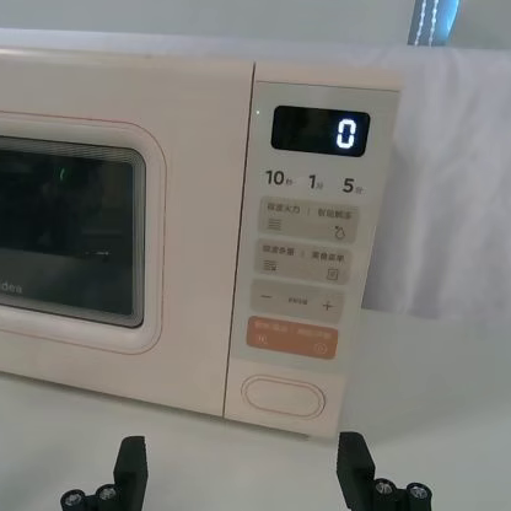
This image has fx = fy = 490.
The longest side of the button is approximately 5.8 cm.
